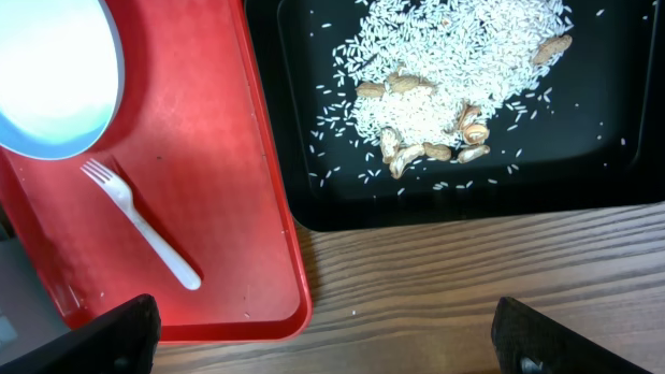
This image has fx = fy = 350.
Input: Estimate, in the real 3D scene, the distance from the spot at pixel x=190, y=99 to the spot at pixel x=260, y=312. I need it in centimetres. No need to be exact. Answer in JSON.
Output: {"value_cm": 22}
Input: In this photo, does the spot at pixel x=260, y=312 lie less than 15 cm from the point the shot was taken from? Answer in JSON.
Output: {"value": false}
Input: How much distance lies between the spot at pixel x=509, y=267 and the spot at pixel x=560, y=9, point to point? I need it in centimetres. No need to be exact. Answer in JSON.
Output: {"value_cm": 20}
Input: For this image, determine the depth of the spot at pixel x=625, y=344. I need it in centimetres. No need to be exact. Answer in JSON.
Output: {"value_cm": 31}
Input: Camera distance of the spot at pixel x=398, y=9? I need it in centimetres. No need to be exact. Answer in JSON.
Output: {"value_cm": 24}
